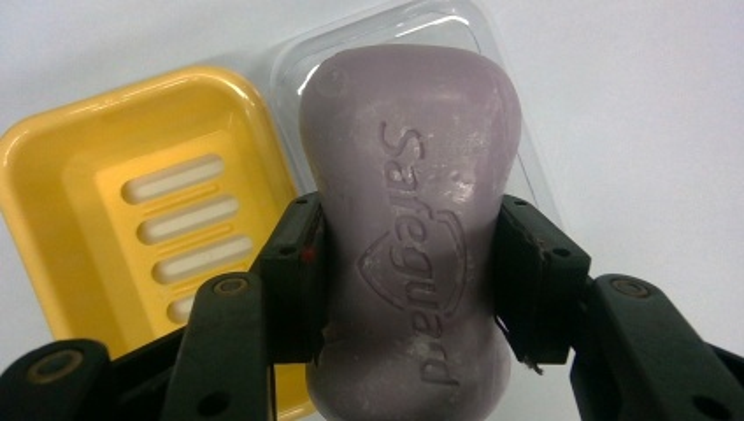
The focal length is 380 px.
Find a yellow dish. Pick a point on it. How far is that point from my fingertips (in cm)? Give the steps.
Where the fingertips would meet: at (404, 236), depth ≈ 11.4 cm
Yellow dish: at (148, 190), depth ≈ 15.3 cm
Forward = object depth - fingertip depth = 15.3 - 11.4 = 3.9 cm
Right of the fingertips ≈ -10.0 cm
Down from the fingertips ≈ -1.6 cm
Distance = sqrt(forward^2 + right^2 + down^2) = sqrt(3.9^2 + (-10.0)^2 + (-1.6)^2) = 10.9 cm
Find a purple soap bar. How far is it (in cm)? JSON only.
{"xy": [411, 118], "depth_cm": 7.3}
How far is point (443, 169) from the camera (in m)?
0.07
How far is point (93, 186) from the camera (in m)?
0.15
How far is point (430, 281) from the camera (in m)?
0.08
